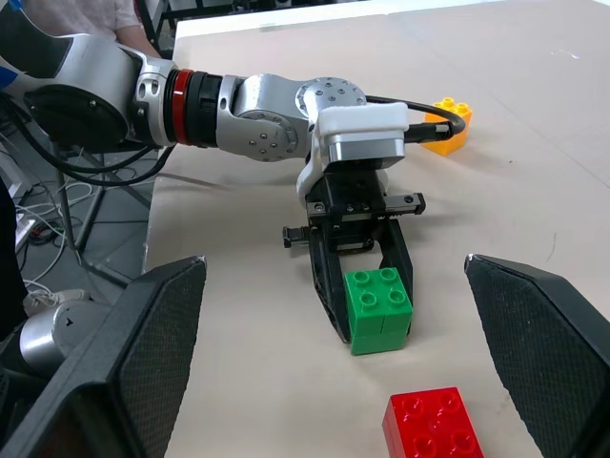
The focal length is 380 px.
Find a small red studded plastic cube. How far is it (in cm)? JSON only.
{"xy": [426, 424], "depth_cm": 15.8}
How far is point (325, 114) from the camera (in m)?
0.20
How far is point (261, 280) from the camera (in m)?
0.26
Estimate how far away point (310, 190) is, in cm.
26.0
